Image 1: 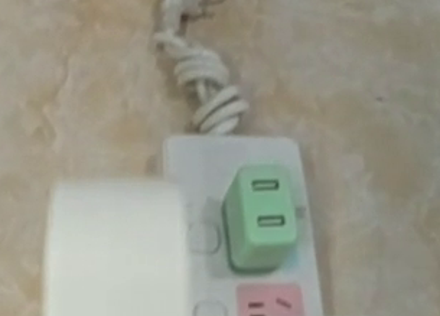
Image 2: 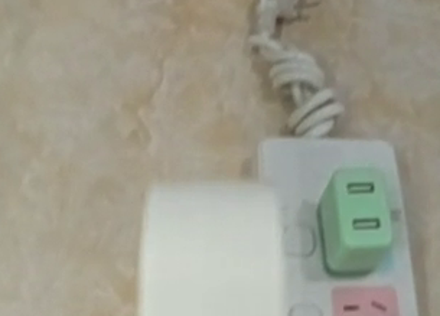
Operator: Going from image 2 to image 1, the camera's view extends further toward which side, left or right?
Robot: Right.
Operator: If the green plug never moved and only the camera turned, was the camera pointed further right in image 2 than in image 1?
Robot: No.
